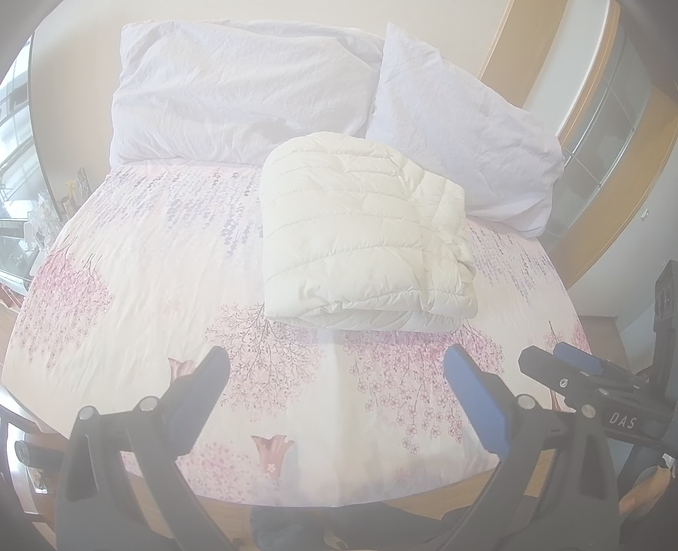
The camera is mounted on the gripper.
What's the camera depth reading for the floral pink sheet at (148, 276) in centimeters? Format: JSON {"answer_cm": 27.1}
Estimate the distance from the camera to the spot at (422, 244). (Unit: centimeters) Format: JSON {"answer_cm": 27.8}
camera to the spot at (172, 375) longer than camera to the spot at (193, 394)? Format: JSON {"answer": true}
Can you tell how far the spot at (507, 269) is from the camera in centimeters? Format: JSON {"answer_cm": 48.4}
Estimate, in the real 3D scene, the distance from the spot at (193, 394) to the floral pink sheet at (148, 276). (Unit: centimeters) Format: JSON {"answer_cm": 27.7}
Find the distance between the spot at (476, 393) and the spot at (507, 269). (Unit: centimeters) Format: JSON {"answer_cm": 51.9}
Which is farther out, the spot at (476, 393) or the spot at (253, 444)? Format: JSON {"answer": "spot at (253, 444)"}
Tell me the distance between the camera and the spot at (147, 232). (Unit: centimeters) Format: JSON {"answer_cm": 30.9}
